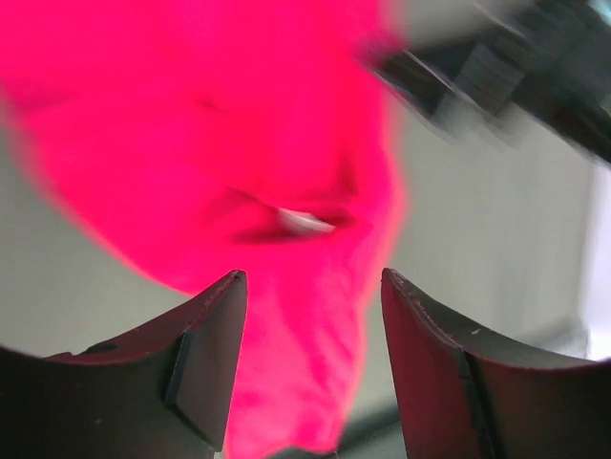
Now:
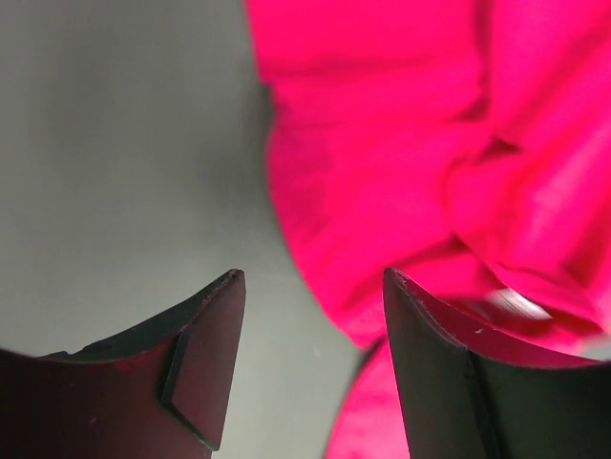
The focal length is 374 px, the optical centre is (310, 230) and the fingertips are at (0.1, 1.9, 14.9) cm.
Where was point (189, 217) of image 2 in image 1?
out of view
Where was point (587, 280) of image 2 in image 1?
[356, 190]
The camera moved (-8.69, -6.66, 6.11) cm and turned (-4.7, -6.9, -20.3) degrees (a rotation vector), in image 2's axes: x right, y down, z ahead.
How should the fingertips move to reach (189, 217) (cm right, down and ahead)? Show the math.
In image 1: out of view, so can't triangulate
Estimated depth ≈ 15.6 cm
Right of the camera = (x − centre x) × depth / focal length = (189 − 310) × 15.6 / 374 = -5.0 cm
Down from the camera = (y − centre y) × depth / focal length = (217 − 230) × 15.6 / 374 = -0.5 cm
Offset = (right, down, depth) − fingertips = (-5.0, -0.5, 15.6) − (0.1, 1.9, 14.9) = (-5.1, -2.4, 0.7) cm
Between the fingers? no
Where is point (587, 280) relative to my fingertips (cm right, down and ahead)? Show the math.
In image 1: (356, 190)
Lens distortion: small
Without the rotation = (356, 190) rotated by (4.7, 6.9, 20.3) degrees = (419, 185)
Shift in x = 419 − 587 = -168 px
Pixels from centre = 419 − 310 = 109 px
Depth = (focal length × move right − pixels from centre × move ahead) / shift = (374 × (-8.69) − 109 × 6.11) / (-168) = (-3250.06 − 665.99) / (-168) = -3916.05 / (-168) = 23.3 cm
Right of the camera ≈ 17.5 cm
Down from the camera ≈ 3.2 cm
Offset = (right, down, depth) − fingertips = (17.5, 3.2, 23.3) − (0.1, 1.9, 14.9) = (17.4, 1.3, 8.4) cm
Between the fingers? no
